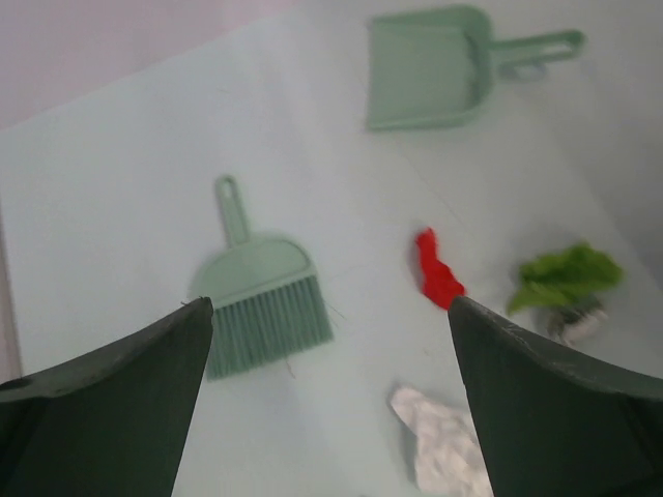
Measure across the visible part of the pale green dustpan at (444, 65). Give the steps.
True size ~ 20.7 cm
Edges: (371, 70), (570, 58)
Size in the image = sqrt((570 - 371)**2 + (70 - 58)**2) = 199 px
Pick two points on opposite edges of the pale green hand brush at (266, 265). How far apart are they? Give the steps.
True size ~ 11.5 cm
Edges: (193, 285), (308, 254)
Size in the image = sqrt((308 - 193)**2 + (285 - 254)**2) = 119 px
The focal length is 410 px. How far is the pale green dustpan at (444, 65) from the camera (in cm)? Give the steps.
Distance from the camera = focal length * true size / size in the image = 410 * 20.7 / 199 = 42.6 cm
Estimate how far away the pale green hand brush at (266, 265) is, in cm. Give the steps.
Distance from the camera = focal length * true size / size in the image = 410 * 11.5 / 119 = 39.6 cm
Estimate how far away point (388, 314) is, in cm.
36.4
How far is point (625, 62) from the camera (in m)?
0.41
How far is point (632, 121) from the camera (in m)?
0.39
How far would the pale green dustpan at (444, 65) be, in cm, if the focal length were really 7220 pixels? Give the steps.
Distance from the camera = focal length * true size / size in the image = 7220 * 20.7 / 199 = 751.0 cm
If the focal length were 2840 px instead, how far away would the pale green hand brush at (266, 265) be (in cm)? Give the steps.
Distance from the camera = focal length * true size / size in the image = 2840 * 11.5 / 119 = 274.5 cm
